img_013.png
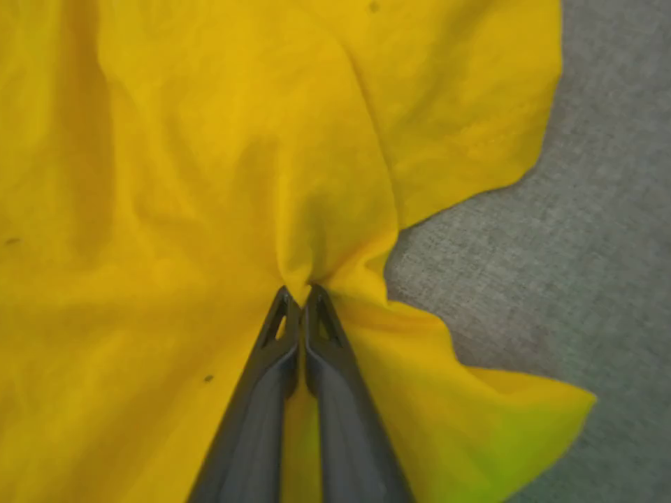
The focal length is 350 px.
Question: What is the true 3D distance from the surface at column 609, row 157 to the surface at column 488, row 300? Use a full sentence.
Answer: Between the surface at column 609, row 157 and the surface at column 488, row 300, the distance is 50 millimeters.

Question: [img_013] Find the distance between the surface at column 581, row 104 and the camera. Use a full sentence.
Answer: The depth of the surface at column 581, row 104 is 98 millimeters.

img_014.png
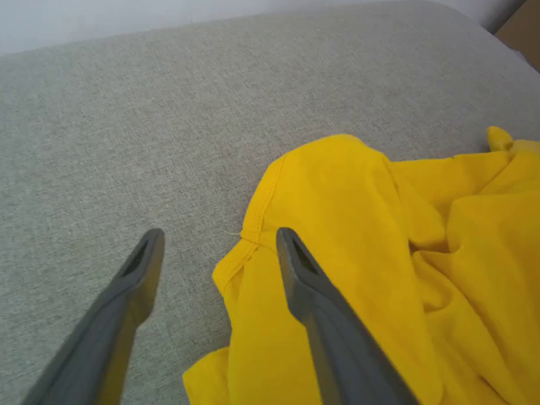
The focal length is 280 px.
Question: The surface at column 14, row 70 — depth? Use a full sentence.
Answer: The distance between the camera and the surface at column 14, row 70 comes out to 205 millimeters.

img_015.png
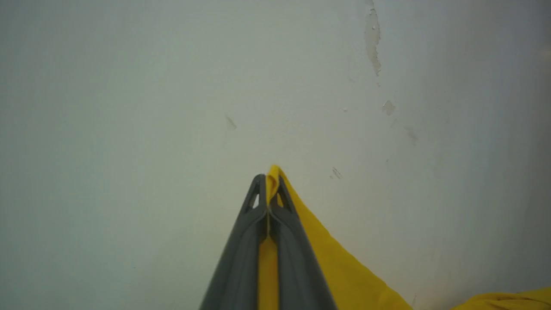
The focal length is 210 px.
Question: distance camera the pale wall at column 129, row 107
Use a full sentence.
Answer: The distance from the camera to the pale wall at column 129, row 107 is 177 millimeters.

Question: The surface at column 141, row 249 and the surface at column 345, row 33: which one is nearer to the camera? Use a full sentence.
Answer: Out of the surface at column 141, row 249 and the surface at column 345, row 33, closest to the camera is the surface at column 141, row 249.

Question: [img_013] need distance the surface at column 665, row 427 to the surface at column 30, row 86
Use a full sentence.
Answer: The real-world distance between the surface at column 665, row 427 and the surface at column 30, row 86 is approximately 220 millimeters.

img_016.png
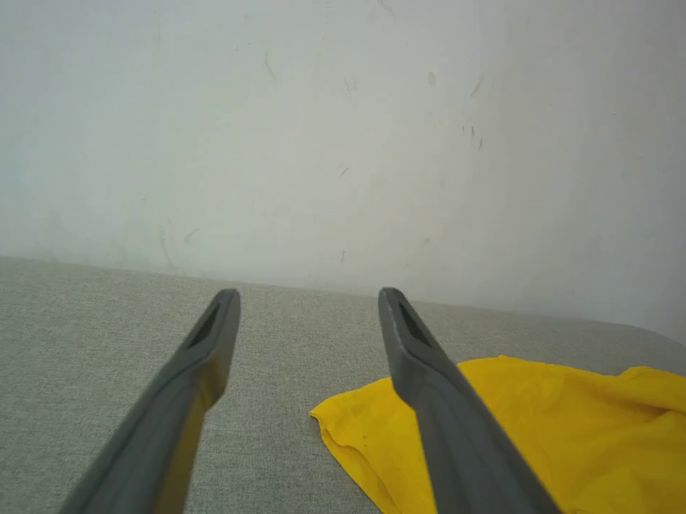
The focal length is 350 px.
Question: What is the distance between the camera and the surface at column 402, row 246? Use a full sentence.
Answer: In camera coordinates, the surface at column 402, row 246 has a depth of 553 millimeters.

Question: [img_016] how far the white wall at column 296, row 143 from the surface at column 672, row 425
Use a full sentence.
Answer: In the real scene, the white wall at column 296, row 143 and the surface at column 672, row 425 are separated by 456 millimeters, point to point.

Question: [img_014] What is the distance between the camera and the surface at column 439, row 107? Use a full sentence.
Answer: Relative to the camera, the surface at column 439, row 107 sits at a depth of 311 millimeters.

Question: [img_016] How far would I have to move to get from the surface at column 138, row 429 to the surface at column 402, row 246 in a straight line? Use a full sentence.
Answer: From the surface at column 138, row 429 to the surface at column 402, row 246 it is 511 millimeters.

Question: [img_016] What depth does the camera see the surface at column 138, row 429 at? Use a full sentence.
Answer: The surface at column 138, row 429 sits 60 millimeters from the camera.

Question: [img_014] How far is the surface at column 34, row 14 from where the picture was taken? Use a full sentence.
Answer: Relative to the camera, the surface at column 34, row 14 sits at a depth of 286 millimeters.

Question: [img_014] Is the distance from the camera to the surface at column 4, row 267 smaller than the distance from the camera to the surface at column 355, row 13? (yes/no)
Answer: yes

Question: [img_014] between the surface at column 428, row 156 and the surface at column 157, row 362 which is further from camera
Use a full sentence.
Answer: Of the surface at column 428, row 156 and the surface at column 157, row 362, the more distant from the viewpoint is the surface at column 428, row 156.

